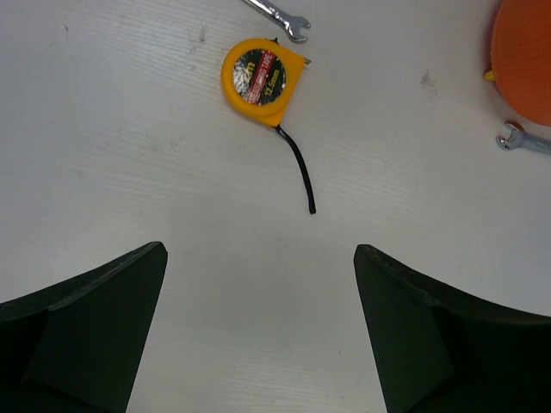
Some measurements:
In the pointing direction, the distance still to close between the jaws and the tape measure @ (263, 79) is 15.1cm.
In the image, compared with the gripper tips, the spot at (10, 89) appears higher.
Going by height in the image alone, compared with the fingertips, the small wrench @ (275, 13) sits higher.
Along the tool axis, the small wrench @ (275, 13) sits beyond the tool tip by 19.9cm.
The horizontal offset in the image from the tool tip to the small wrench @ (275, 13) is 0.7cm to the right.
